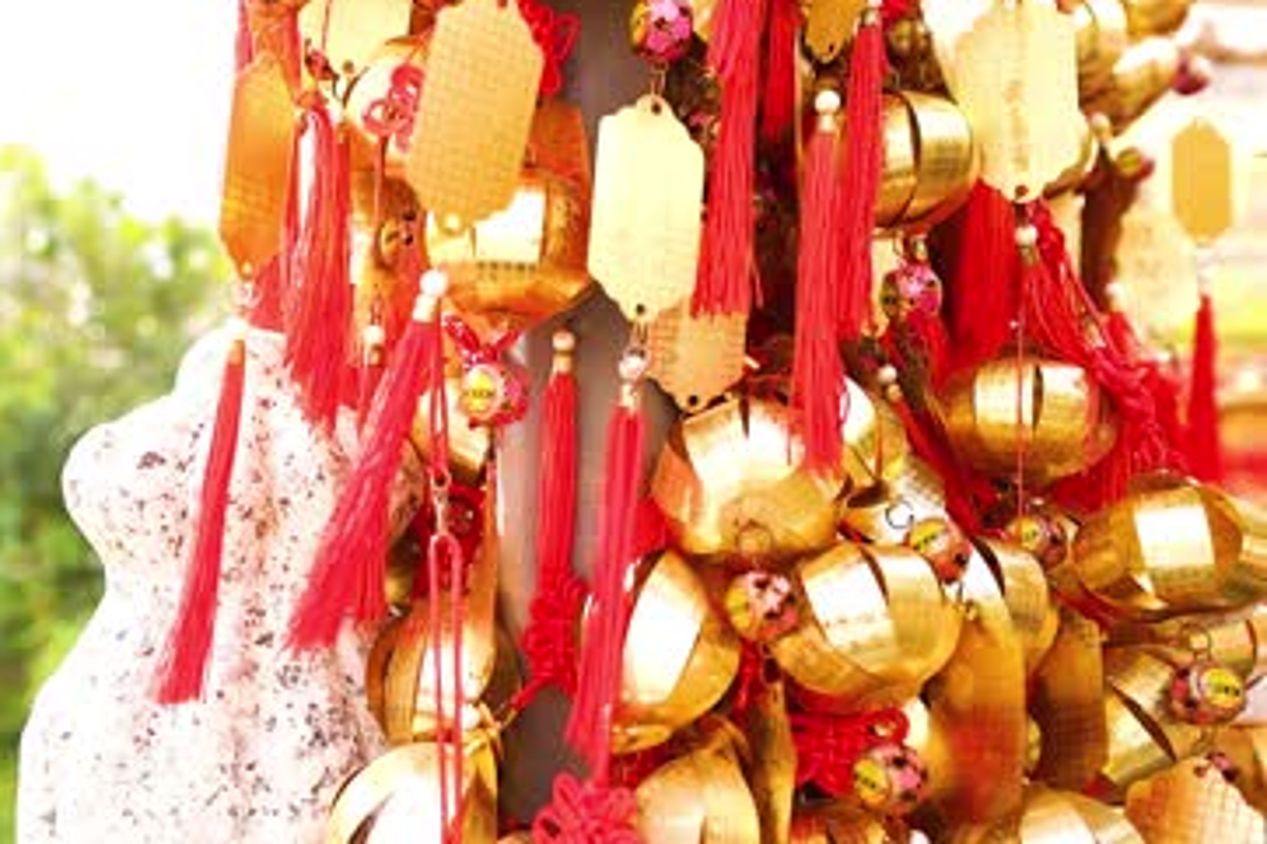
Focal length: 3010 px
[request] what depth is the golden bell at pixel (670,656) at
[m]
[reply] The golden bell at pixel (670,656) sits about 0.758 m away.
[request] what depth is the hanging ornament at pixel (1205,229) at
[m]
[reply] The hanging ornament at pixel (1205,229) sits about 1.073 m away.
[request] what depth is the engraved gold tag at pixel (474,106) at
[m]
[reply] The engraved gold tag at pixel (474,106) sits about 0.727 m away.
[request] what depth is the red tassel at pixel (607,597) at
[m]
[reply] The red tassel at pixel (607,597) sits about 0.746 m away.
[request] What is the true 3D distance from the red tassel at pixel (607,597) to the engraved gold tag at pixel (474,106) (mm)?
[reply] Close to 126 mm.
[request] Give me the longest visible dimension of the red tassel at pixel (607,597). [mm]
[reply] close to 94 mm
